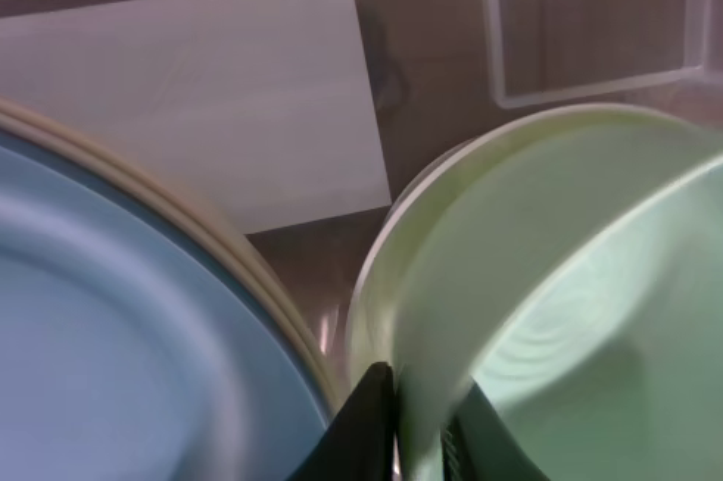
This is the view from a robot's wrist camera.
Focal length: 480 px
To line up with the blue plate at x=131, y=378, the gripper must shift left.
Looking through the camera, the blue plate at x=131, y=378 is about 138mm away.
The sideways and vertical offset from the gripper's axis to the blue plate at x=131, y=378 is 84mm left and 31mm down.
